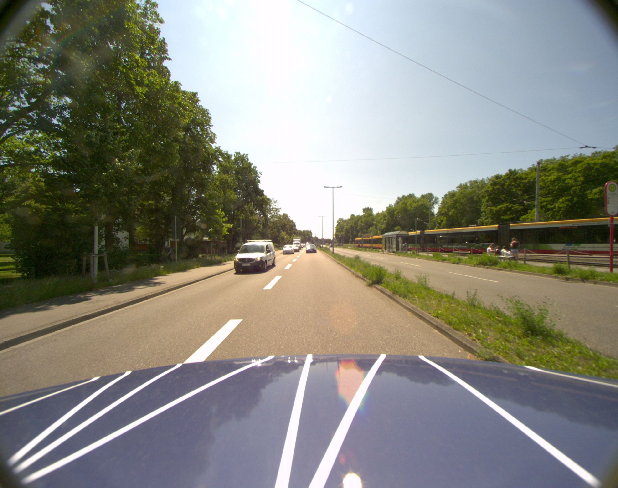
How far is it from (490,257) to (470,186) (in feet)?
259

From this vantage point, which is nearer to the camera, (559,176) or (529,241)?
(529,241)

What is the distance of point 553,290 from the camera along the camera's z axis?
773 cm

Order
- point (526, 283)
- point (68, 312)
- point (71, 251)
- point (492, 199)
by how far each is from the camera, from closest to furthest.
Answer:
1. point (68, 312)
2. point (526, 283)
3. point (71, 251)
4. point (492, 199)

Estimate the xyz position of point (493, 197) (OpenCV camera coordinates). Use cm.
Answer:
(3767, -998, 4471)

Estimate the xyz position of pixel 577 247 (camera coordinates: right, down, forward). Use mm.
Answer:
(22975, 80, 18683)

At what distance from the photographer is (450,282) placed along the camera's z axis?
903 cm

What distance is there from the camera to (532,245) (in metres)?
21.2

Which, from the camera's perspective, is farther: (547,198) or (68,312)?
(547,198)

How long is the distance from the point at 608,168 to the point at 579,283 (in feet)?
127

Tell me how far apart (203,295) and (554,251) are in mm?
28871

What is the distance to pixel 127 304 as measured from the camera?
20.1ft

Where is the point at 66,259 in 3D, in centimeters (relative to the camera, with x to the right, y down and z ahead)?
(-1207, 63, 1075)

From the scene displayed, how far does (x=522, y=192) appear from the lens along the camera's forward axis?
42477mm

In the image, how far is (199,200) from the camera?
860 inches

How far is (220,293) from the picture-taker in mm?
7572

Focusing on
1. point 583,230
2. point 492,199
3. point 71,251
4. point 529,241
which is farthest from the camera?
point 492,199

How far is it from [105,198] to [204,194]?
12.5 m

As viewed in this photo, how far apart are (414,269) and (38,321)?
15.2 m

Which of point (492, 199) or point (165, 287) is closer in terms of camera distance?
point (165, 287)

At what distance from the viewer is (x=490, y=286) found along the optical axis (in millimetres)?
8419

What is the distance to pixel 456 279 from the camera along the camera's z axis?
10018mm

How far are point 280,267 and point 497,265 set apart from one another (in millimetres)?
13645
